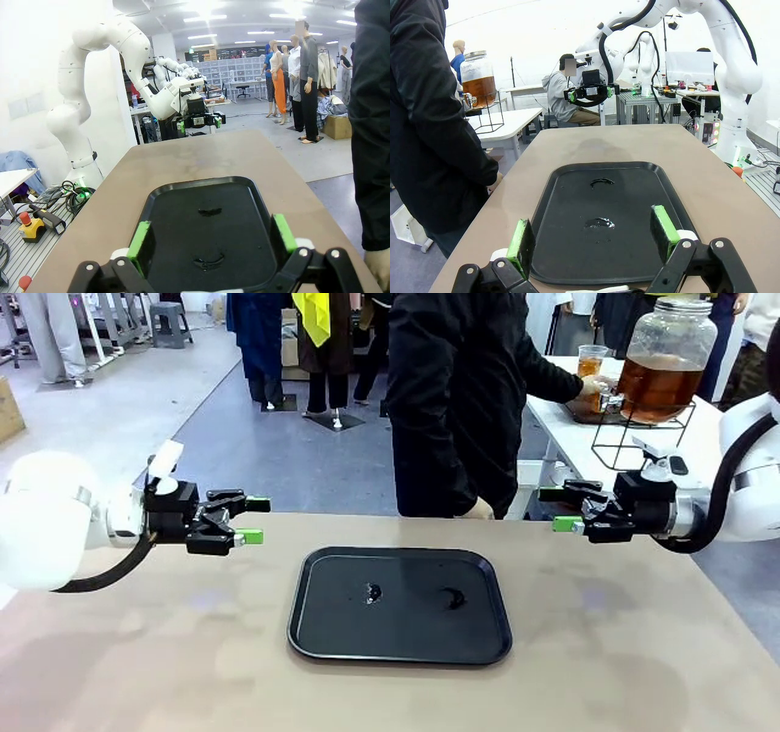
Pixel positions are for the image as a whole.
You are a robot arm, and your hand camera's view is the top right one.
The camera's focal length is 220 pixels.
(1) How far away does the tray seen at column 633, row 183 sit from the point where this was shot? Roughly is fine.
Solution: 0.47 m.
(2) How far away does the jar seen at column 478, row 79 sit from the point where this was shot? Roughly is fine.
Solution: 0.85 m.
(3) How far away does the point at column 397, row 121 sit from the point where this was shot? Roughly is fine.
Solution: 0.34 m.
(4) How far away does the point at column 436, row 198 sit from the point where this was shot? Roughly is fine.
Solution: 0.42 m.
